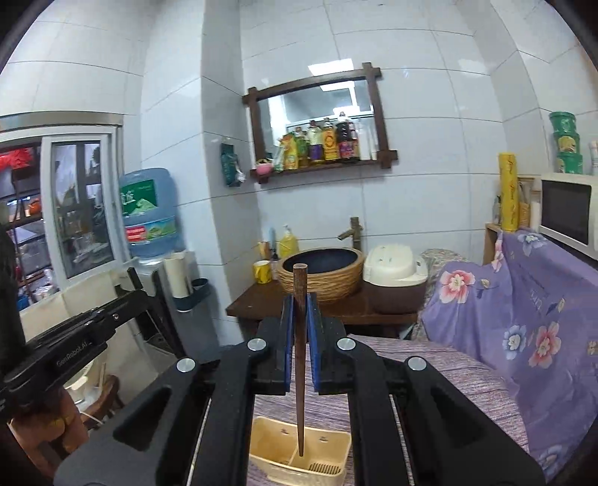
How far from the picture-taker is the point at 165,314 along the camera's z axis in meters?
0.797

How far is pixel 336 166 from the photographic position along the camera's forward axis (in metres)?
1.019

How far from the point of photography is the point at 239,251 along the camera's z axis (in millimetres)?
1100

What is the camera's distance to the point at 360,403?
0.049 metres

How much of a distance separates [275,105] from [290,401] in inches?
51.72

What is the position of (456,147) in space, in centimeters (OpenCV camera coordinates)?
(78.1, -46.9, 88.5)

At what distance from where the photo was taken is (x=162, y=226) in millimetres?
847

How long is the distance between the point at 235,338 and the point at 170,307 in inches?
15.14

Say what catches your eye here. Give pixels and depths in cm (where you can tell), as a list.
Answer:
- purple striped cloth (470, 381): 34.0 cm
- brown wooden chopstick (299, 359)

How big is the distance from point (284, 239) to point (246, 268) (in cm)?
25.0

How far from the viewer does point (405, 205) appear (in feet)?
3.436

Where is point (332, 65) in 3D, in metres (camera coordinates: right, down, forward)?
(0.174, -0.937, 0.957)

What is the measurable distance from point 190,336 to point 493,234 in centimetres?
156.2

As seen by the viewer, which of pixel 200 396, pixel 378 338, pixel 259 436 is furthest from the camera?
pixel 378 338

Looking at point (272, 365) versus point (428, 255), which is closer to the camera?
point (272, 365)

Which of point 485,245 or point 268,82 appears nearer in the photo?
point 485,245

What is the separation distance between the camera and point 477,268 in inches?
26.78

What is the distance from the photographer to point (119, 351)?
771 mm
